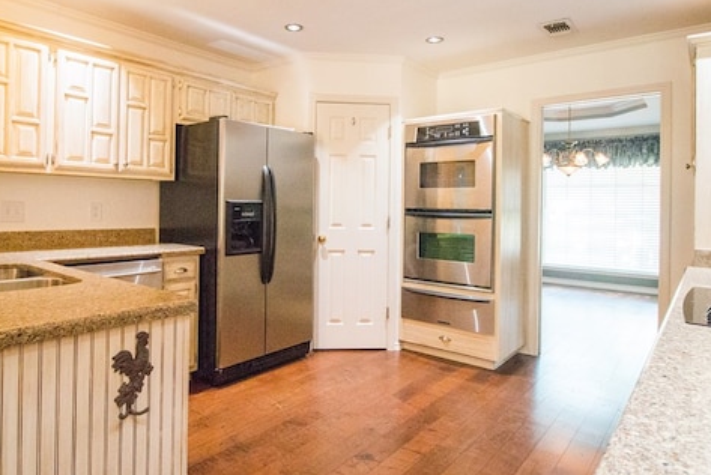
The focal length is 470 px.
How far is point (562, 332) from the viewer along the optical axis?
490 cm

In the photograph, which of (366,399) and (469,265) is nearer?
(366,399)

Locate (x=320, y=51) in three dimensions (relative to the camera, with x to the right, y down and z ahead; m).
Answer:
(-0.29, -1.52, 3.79)

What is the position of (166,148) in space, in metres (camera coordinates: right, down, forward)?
(-1.34, -0.63, 3.21)

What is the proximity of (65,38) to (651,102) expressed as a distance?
20.4 ft

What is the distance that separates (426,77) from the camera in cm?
427

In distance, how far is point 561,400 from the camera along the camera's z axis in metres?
3.15

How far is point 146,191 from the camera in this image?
135 inches

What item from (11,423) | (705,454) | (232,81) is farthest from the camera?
(232,81)

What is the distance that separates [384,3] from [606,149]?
5.87 meters

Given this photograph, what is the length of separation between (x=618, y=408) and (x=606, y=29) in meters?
2.46

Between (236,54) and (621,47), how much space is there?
2.94m

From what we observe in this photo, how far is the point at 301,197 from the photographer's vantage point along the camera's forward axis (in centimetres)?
361

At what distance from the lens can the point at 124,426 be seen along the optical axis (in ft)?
4.27

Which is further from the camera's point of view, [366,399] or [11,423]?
[366,399]

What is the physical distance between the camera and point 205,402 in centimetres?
287

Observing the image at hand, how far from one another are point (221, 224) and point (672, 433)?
2.71 metres

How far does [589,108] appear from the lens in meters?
6.18

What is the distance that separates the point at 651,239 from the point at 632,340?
3339mm

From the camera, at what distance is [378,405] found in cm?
294

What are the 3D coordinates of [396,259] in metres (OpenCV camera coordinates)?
(0.33, 0.17, 4.02)

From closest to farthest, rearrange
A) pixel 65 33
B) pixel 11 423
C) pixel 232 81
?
pixel 11 423 → pixel 65 33 → pixel 232 81

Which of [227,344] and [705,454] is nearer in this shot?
[705,454]
